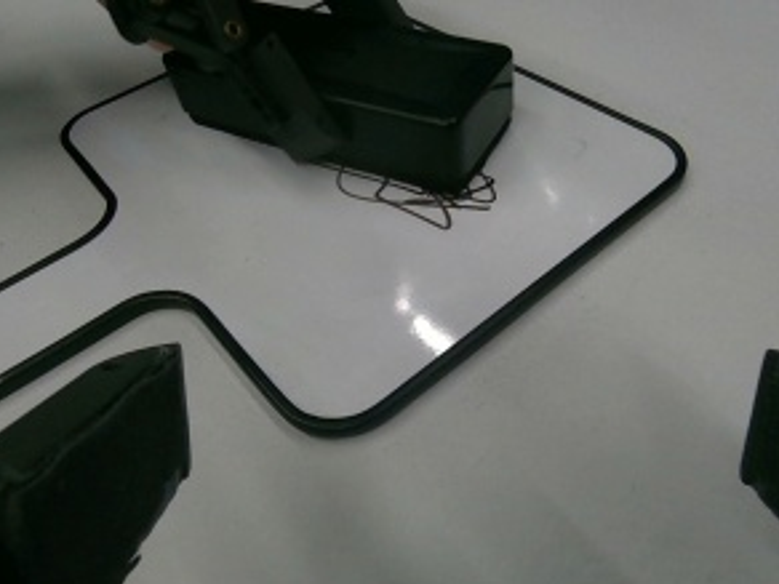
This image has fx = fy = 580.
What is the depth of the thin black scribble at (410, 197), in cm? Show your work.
True span ≈ 4.9 cm
Endpoints: (349, 195), (493, 202)
Span in pixels = √((493 - 349)² + (202 - 195)²) = 144 px
Distance = focal length · true span / span in pixels = 580 · 4.9 / 144 = 19.7 cm
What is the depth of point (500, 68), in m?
0.186
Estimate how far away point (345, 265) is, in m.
0.179
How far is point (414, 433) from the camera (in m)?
0.145
